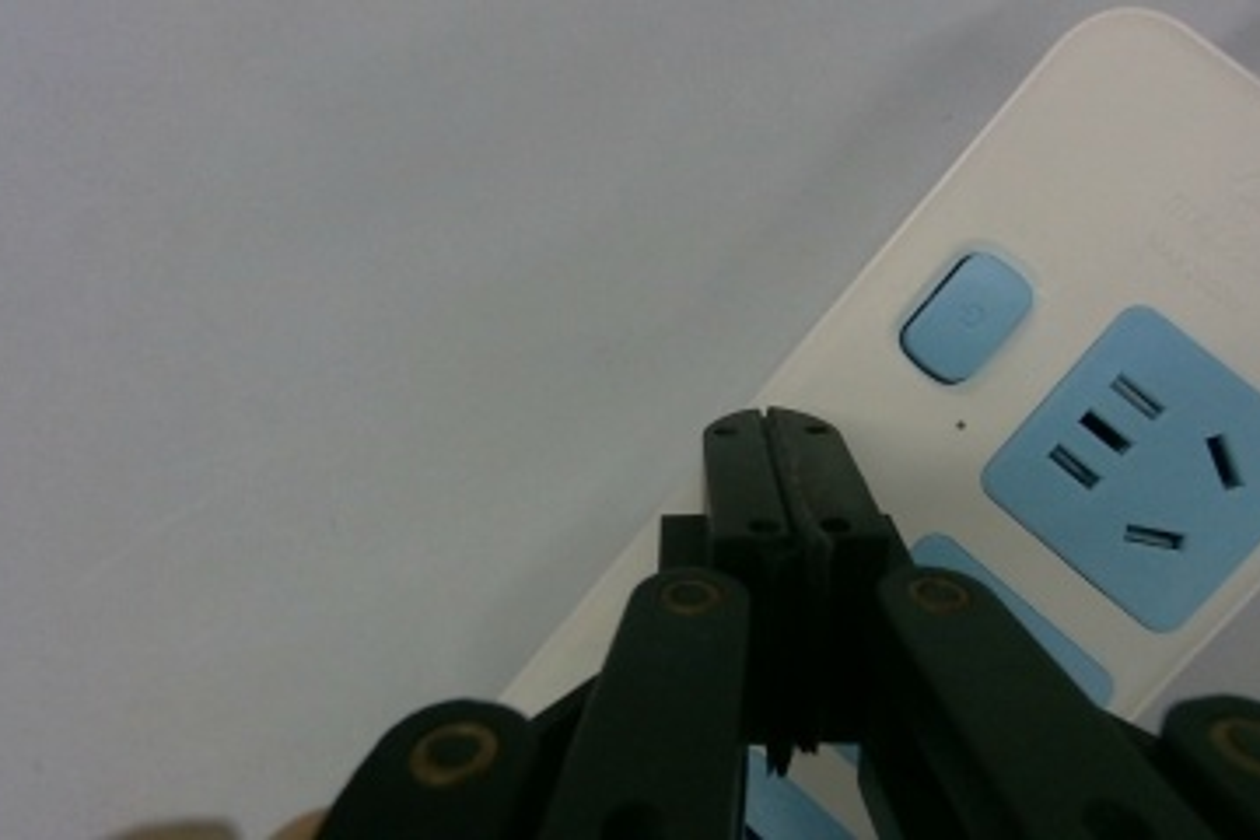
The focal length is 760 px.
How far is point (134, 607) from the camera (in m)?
0.158
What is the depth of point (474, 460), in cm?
14.9
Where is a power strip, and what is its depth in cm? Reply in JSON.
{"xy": [1118, 369], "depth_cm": 10.4}
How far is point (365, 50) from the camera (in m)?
0.151
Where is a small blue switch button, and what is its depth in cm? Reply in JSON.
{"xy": [964, 323], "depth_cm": 10.6}
